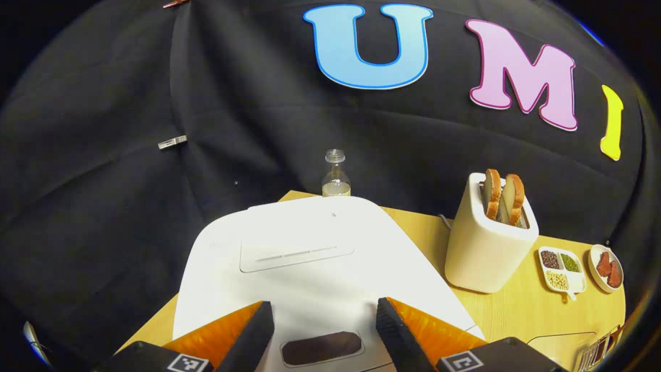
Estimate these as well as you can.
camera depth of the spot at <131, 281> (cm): 51.4
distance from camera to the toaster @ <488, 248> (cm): 28.0
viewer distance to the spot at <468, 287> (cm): 32.5
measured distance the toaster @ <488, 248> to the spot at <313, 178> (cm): 53.0
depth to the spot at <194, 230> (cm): 78.4
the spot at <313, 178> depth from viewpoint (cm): 70.2
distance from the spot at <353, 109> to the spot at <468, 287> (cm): 52.3
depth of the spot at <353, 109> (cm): 56.3
